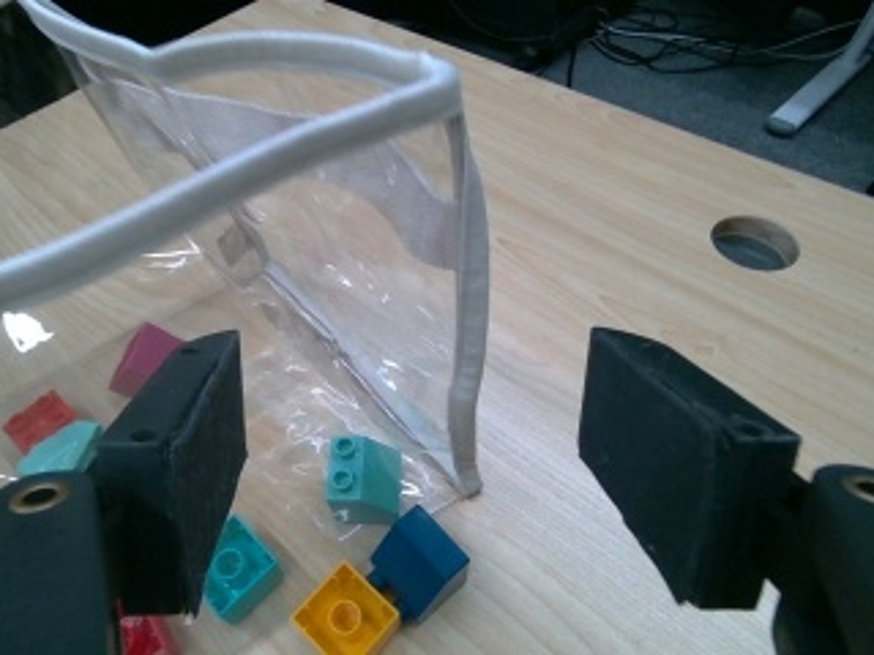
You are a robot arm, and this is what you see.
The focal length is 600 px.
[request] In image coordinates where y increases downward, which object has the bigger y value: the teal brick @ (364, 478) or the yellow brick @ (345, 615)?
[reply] The yellow brick
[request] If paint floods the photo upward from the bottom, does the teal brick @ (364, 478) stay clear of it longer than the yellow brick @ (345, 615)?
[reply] Yes
